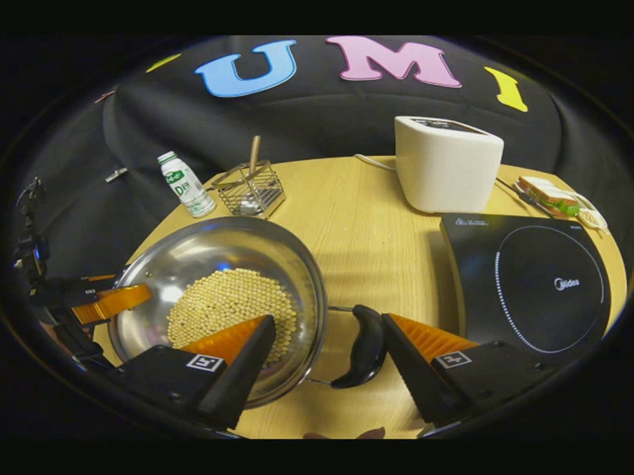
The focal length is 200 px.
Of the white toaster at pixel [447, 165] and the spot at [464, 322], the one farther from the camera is the white toaster at pixel [447, 165].
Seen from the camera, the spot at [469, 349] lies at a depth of 5.7 cm.
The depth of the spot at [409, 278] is 19.5 cm.
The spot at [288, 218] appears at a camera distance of 32.8 cm.
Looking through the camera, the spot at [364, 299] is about 18.9 cm away.
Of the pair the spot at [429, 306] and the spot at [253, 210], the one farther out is the spot at [253, 210].
